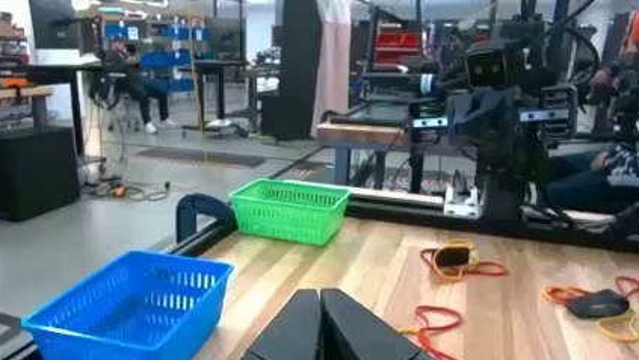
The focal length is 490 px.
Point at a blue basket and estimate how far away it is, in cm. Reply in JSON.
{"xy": [98, 350], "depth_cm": 33.7}
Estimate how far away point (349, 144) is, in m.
1.788
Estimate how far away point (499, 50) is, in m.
0.541
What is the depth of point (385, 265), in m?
0.603
